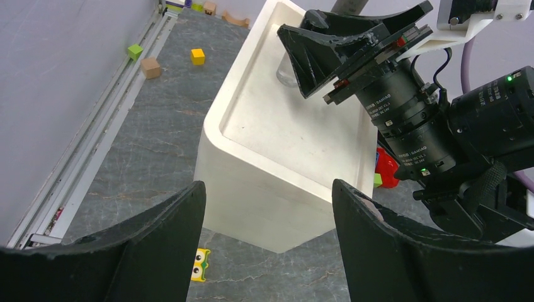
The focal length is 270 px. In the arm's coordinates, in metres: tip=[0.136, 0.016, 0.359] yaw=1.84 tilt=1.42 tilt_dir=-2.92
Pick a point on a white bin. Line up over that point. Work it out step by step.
White bin: at (284, 143)
Spot straight below the gripper: (206, 267)
Error right in the image ≈ 0.053 m
Error up in the image ≈ 0.105 m
Image right, in the arm's axes = (cos(yaw), sin(yaw)) = (cos(1.84), sin(1.84)) = (-0.266, 0.964)
Image up, in the arm's axes = (-sin(yaw), cos(yaw)) = (-0.964, -0.266)
Move = error right · image right + error up · image up = 0.053 · (-0.266, 0.964) + 0.105 · (-0.964, -0.266) = (-0.115, 0.023) m
Goal = tip + move = (0.136, 0.016) + (-0.115, 0.023) = (0.021, 0.039) m
Length of the move = √((-0.115)² + 0.023²) = 0.117 m
Lined up before the move (within 0.02 m)? 0.117 ≥ 0.02, so no
